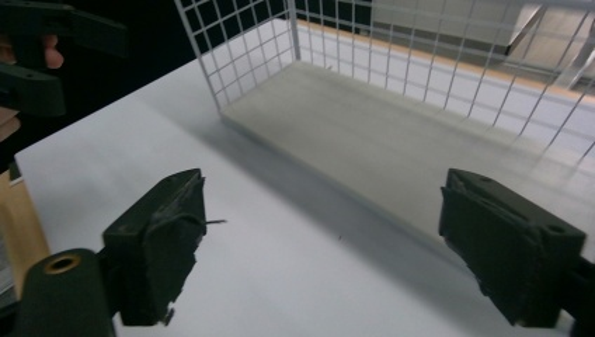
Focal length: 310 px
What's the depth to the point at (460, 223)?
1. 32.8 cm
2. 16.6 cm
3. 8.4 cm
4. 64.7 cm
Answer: 3
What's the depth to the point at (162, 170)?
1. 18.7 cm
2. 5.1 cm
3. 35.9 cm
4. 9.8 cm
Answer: 3
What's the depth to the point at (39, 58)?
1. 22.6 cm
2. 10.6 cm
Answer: 1
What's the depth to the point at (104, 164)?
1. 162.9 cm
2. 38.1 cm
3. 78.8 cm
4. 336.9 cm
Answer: 2
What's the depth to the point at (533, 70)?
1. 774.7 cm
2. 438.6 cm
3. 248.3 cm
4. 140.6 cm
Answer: 4
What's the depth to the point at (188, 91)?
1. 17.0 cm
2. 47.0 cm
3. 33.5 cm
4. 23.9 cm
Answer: 2
